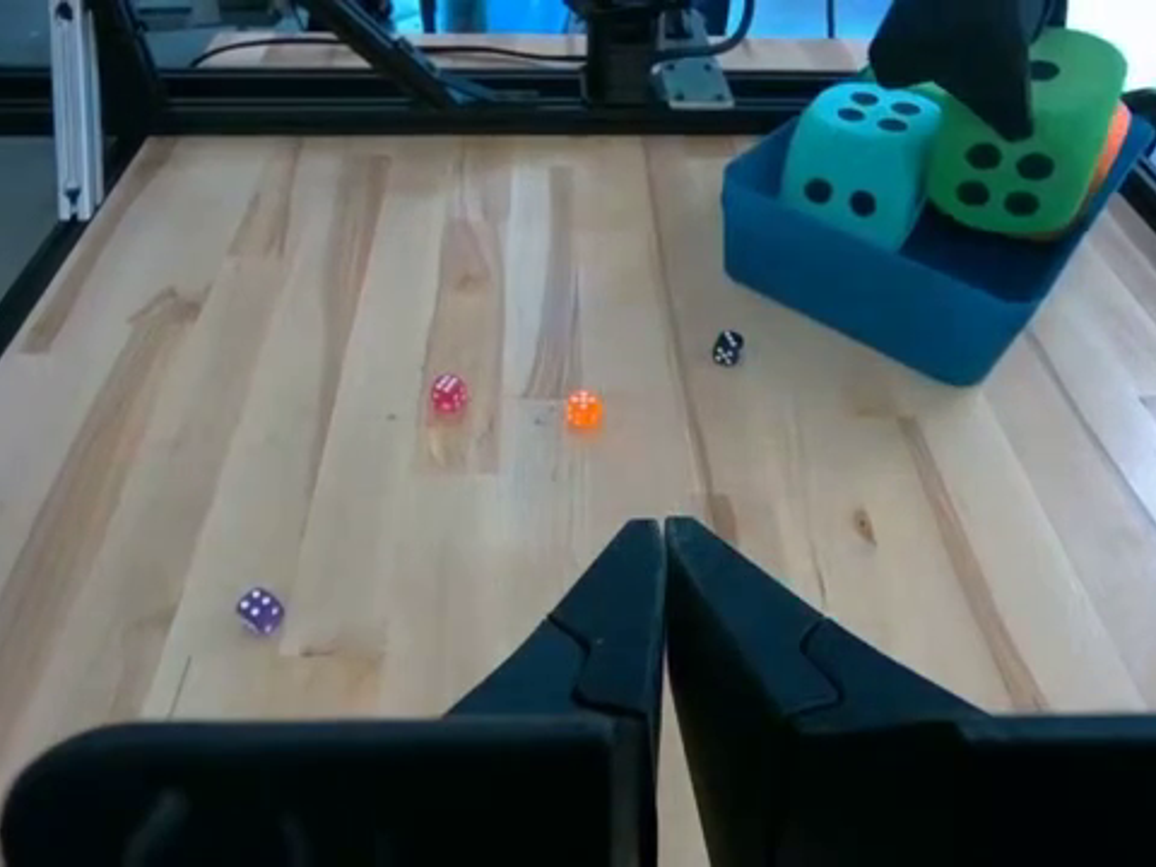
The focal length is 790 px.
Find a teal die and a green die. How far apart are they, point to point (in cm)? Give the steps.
Teal die: at (856, 164), depth ≈ 45.3 cm
Green die: at (1005, 184), depth ≈ 42.2 cm
Offset in the image plane ≈ 7.4 cm
Depth offset = 45.3 - 42.2 = 3.1 cm
Distance = √(offset in the image plane² + depth offset²) = √(7.4² + 3.1²) = 8.0 cm
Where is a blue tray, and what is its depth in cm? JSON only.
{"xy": [935, 302], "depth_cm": 40.6}
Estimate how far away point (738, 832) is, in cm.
7.4
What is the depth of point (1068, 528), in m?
0.37
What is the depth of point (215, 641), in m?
0.32
